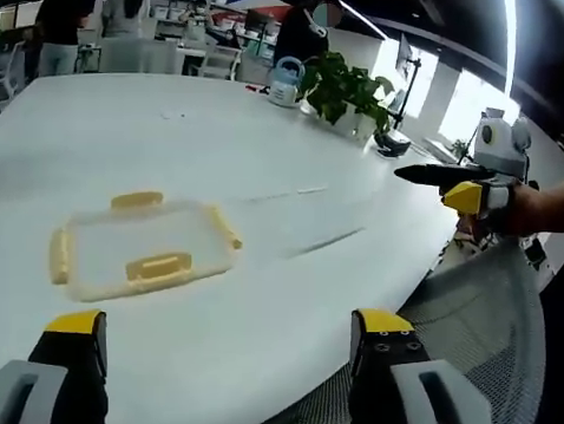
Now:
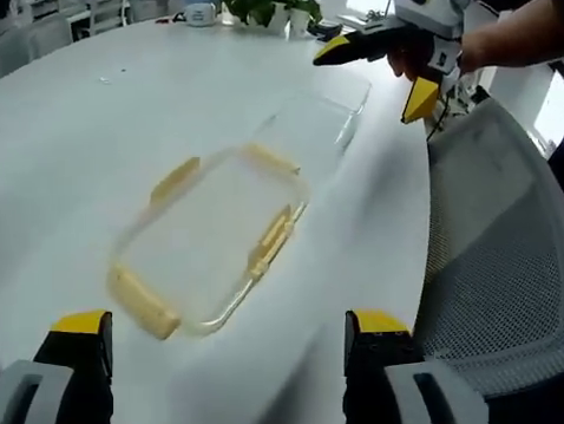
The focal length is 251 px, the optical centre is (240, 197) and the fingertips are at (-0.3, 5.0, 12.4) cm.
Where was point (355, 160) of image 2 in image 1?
[305, 265]
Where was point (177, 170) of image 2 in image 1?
[139, 194]
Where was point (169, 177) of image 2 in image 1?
[130, 196]
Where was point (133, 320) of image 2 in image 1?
[48, 262]
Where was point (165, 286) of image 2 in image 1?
[79, 258]
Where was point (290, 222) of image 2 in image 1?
[192, 272]
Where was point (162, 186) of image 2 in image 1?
[122, 199]
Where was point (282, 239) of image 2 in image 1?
[177, 278]
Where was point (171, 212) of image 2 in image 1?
[125, 224]
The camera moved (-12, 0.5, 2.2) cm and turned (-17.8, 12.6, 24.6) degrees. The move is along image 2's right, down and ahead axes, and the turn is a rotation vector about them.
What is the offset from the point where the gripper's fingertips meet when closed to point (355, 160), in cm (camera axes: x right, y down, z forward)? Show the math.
In image 1: (305, 265)
Lens distortion: small
Without the rotation = (305, 265) rotated by (17.8, -12.6, -24.6) degrees = (254, 167)
Disparity in x = 254 - 355 = -101 px
Pixels from centre = 254 - 240 = 14 px
Depth = (focal length * move right - pixels from centre * move ahead) / disparity = (251 * (-12) - 14 * 2.2) / (-101) = (-3012 - 30.8) / (-101) = -3042.8 / (-101) = 30.1 cm
Right of the camera: about 15.1 cm
Down from the camera: about -4.9 cm
From the fingertips = (right, down, depth) - fingertips = (15.1, -4.9, 30.1) - (-0.3, 5.0, 12.4) = (15.4, -9.9, 17.7) cm
Between the fingers? no
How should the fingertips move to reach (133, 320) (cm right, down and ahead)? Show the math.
In image 1: (48, 262)
Lens distortion: too large to triangulate
Depth: about 15.1 cm
Right of the camera: about -7.6 cm
Down from the camera: about 8.8 cm
From the fingertips = (right, down, depth) - fingertips = (-7.6, 8.8, 15.1) - (-0.3, 5.0, 12.4) = (-7.3, 3.8, 2.7) cm
Between the fingers? no
